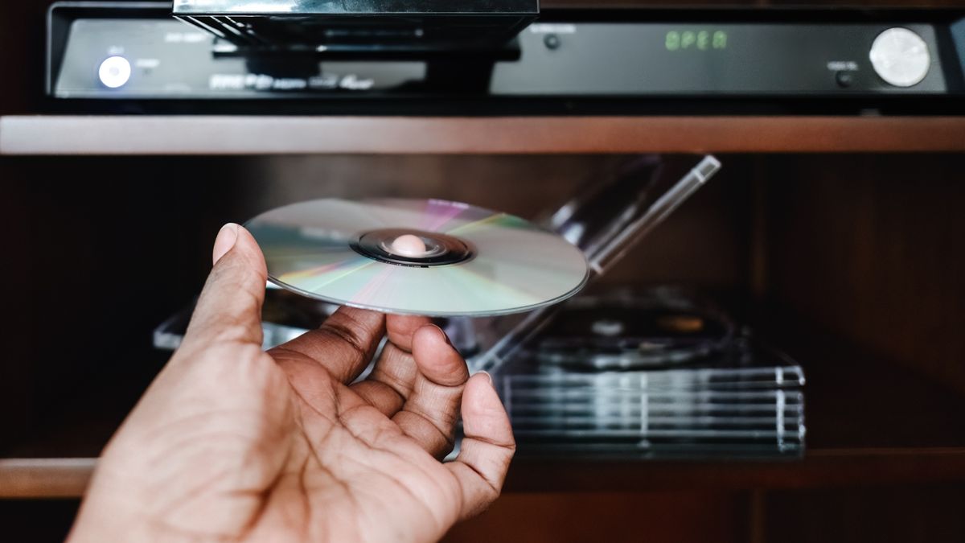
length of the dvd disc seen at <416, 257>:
12.5cm
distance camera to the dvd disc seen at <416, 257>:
31.6cm
